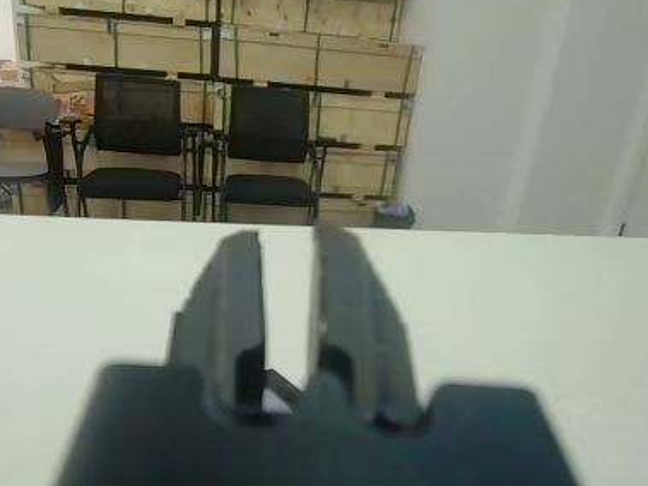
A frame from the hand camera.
Q1. hey which is further back, the surface at (390, 185) or the surface at (520, 324)
A1. The surface at (390, 185).

Q2. Say the depth of the surface at (62, 81).
A2. 8.4 ft from the camera.

Q3. What's the range from the camera to the surface at (200, 185)?
A3. I'd say 8.4 ft.

Q4. Tell me the distance from the viewpoint to the surface at (500, 33).
A4. Estimated at 9.0 ft.

Q5. Tell me if the surface at (342, 199) is beyond 3.9 ft from the camera. (Y/N)
A5. Y

